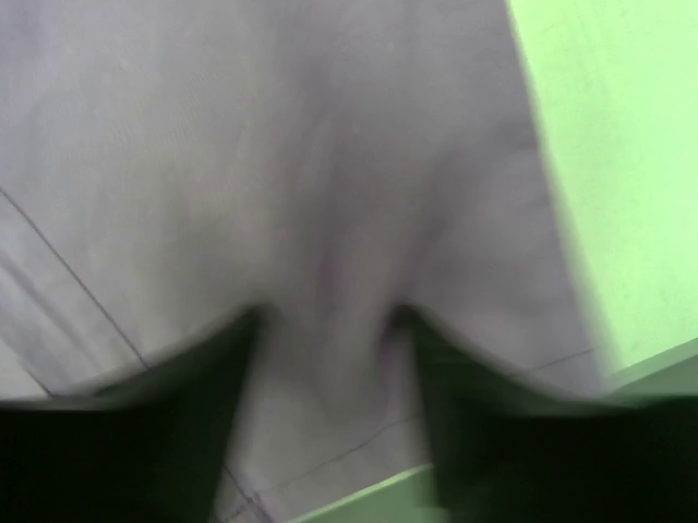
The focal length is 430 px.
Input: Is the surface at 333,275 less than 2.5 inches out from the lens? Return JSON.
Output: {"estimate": false}
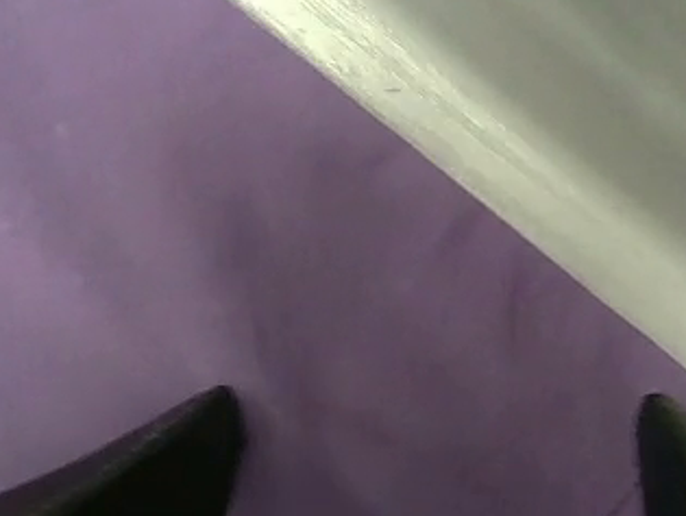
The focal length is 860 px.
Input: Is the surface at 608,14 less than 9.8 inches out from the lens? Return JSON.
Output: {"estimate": true}
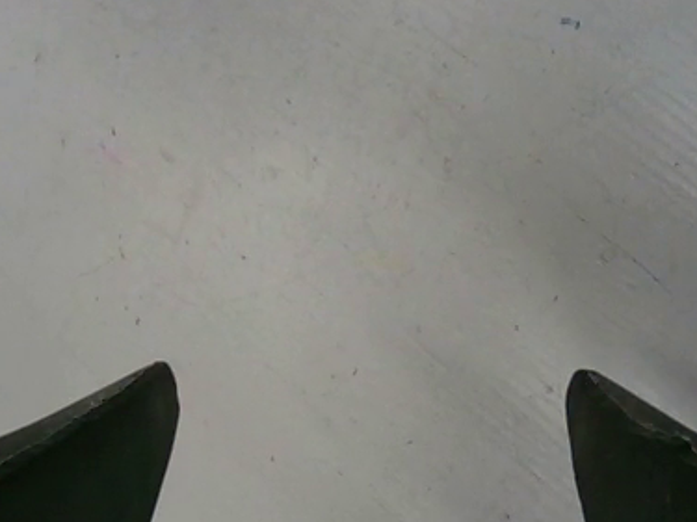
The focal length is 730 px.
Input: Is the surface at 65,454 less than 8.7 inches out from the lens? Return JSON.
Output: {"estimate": true}
